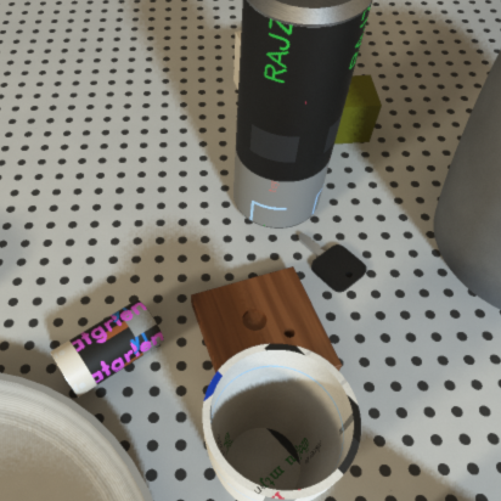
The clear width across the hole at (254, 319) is 1.3cm.
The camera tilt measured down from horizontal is 54°.
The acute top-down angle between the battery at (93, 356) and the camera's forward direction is 47°.
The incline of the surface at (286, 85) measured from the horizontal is 90°.
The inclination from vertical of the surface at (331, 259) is 90°.
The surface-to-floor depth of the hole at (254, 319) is 0.3cm.
